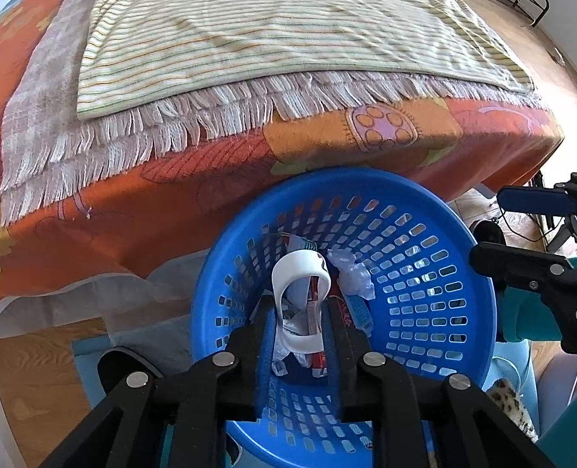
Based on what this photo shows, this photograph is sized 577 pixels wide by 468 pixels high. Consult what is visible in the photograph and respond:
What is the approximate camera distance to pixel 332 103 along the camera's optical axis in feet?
0.56

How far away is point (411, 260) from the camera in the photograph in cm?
29.2

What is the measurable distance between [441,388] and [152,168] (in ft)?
0.55

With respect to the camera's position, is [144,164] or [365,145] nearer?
[144,164]

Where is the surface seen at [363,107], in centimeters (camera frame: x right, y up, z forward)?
(5.1, 8.7, 17.7)

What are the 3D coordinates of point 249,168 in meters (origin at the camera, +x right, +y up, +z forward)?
(-0.023, 0.039, 0.164)

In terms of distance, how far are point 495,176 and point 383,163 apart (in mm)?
290

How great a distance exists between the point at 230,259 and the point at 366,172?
124 millimetres

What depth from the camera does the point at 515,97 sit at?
23.5 centimetres

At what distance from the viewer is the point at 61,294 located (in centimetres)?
38.6

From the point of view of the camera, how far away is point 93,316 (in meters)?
0.39

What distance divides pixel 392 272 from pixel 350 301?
9.4 cm

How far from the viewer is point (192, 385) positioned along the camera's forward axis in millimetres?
66

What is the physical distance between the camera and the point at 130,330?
0.39m

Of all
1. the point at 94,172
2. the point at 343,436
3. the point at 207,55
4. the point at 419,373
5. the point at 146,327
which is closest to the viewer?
the point at 94,172

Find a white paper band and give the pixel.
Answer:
(301, 298)

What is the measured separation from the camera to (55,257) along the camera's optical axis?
0.576 feet

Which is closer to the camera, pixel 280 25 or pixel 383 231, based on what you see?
pixel 280 25
